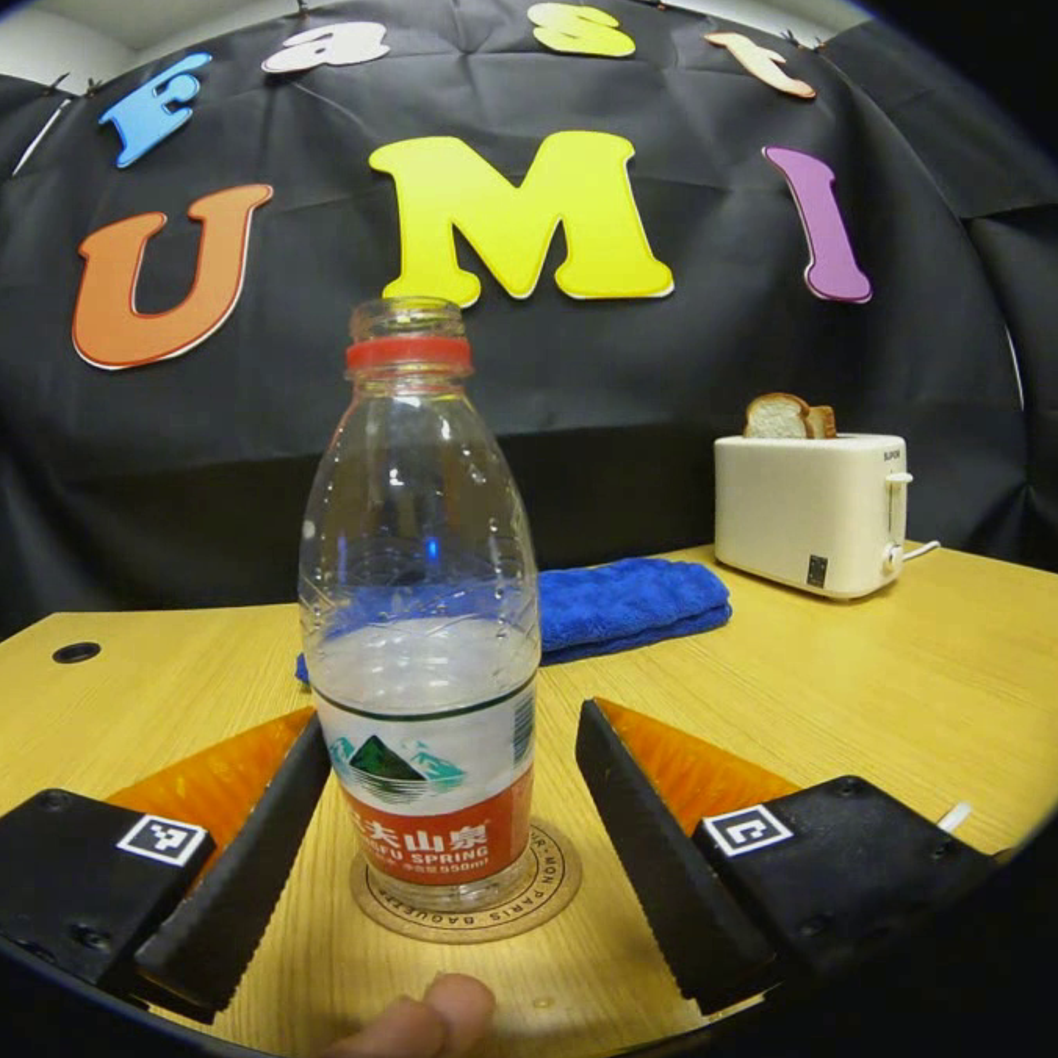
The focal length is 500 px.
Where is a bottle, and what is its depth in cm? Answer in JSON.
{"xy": [421, 642], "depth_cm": 10.0}
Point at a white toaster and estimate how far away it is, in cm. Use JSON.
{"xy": [811, 493], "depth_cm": 34.1}
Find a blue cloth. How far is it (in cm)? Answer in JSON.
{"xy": [629, 603], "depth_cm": 33.4}
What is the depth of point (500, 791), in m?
0.11
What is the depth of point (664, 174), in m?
0.47
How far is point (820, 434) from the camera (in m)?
0.37
